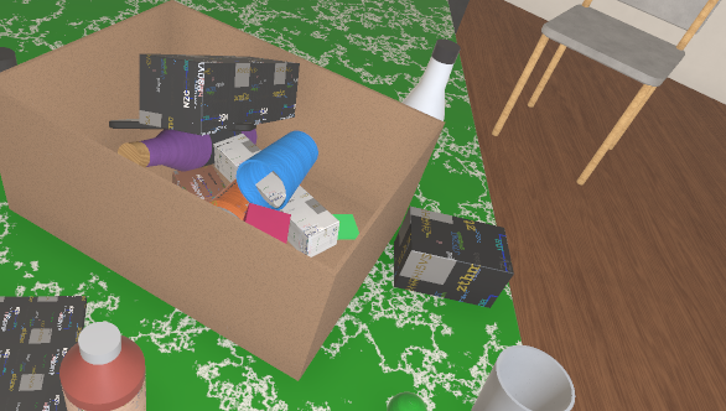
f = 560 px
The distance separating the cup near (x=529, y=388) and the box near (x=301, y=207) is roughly 30.3 centimetres.
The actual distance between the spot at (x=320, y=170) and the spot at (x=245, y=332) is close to 30.2 centimetres.
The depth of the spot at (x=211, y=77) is 52.7 centimetres.
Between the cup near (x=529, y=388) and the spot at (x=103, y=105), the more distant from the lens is the spot at (x=103, y=105).
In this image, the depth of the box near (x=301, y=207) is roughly 61.3 centimetres.
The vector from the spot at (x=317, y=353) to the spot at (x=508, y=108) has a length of 188.4 centimetres.
